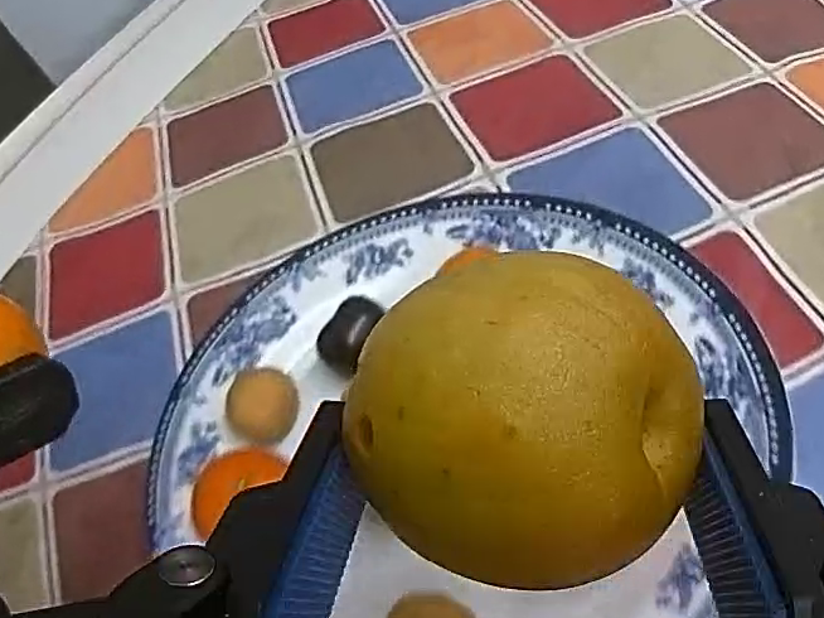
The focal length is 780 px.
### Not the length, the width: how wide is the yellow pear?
4.7 centimetres

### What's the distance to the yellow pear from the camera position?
9.1 centimetres

